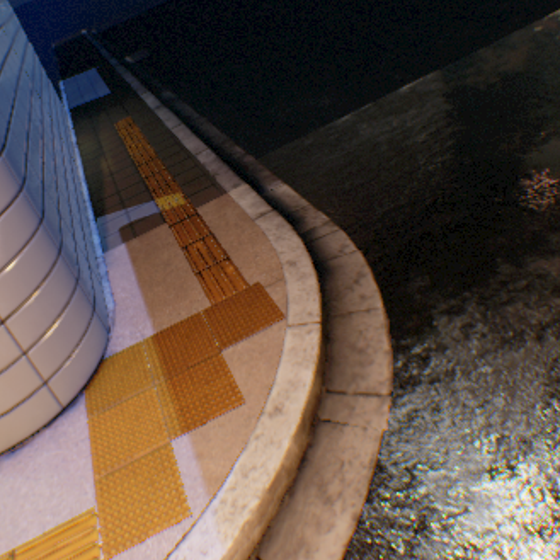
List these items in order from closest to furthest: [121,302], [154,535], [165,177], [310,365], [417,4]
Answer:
[154,535] < [310,365] < [121,302] < [165,177] < [417,4]

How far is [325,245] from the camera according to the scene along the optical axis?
4.73 m

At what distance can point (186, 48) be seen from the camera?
1288 cm

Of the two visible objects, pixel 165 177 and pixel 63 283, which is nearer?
pixel 63 283

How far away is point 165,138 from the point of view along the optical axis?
7480mm

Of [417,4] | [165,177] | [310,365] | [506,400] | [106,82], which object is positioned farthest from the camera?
[106,82]

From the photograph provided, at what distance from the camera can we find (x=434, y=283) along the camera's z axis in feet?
13.3

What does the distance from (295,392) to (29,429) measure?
1794 mm

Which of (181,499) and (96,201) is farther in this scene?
(96,201)

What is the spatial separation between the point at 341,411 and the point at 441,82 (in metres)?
4.64

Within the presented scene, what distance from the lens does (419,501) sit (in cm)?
297

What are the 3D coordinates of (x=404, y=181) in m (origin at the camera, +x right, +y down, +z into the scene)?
(1.09, -0.93, 5.17)

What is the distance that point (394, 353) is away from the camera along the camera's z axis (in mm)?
3691

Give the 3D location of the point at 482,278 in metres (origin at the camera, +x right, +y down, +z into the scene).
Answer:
(1.30, -0.05, 3.98)

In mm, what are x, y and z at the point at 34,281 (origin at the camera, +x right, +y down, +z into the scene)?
(-1613, 15, 3398)

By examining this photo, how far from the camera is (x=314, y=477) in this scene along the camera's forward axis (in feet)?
10.4

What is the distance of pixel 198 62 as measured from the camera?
11.3 metres

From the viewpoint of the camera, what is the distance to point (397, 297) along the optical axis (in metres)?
4.06

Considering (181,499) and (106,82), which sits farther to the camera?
(106,82)

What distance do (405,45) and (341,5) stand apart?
3.83 metres

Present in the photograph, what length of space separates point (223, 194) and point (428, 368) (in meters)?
2.84

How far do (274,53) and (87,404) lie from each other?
804cm

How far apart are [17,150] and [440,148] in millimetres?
3847
